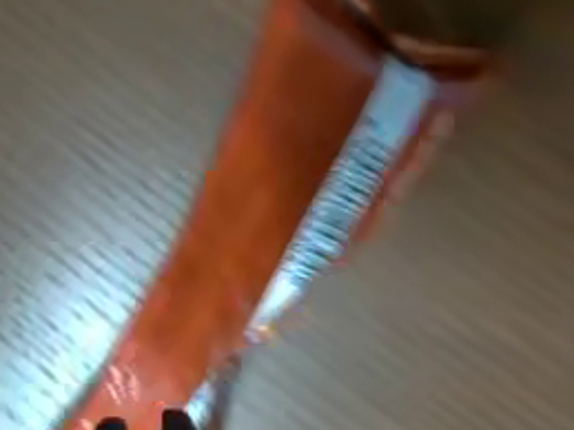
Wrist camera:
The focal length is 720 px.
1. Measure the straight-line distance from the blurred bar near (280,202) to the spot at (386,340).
4.5 cm
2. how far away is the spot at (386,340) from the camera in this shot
17.6 cm
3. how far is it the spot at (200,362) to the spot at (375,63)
8.3 cm
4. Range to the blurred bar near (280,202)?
15.5 cm
